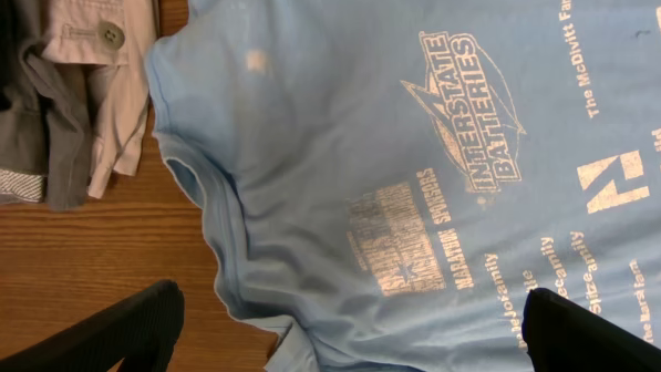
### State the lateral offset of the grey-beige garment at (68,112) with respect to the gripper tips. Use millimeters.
Roughly 181 mm to the left for the grey-beige garment at (68,112).

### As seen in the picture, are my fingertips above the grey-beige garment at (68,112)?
No.

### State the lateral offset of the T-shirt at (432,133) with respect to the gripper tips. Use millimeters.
Roughly 54 mm to the right for the T-shirt at (432,133).

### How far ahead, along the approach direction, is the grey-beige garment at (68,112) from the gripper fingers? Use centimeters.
Close to 14.7 cm.

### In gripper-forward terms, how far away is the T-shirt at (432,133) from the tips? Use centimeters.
Roughly 17.0 cm ahead of the tips.

